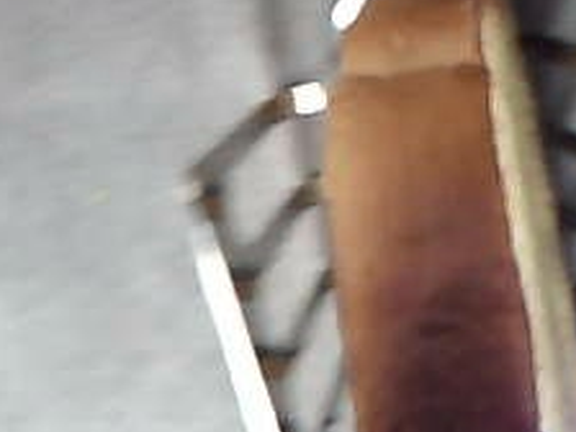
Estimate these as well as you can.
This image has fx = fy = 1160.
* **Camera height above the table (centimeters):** 23.8
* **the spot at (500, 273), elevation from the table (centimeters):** 14.3
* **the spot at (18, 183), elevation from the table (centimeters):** 0.0
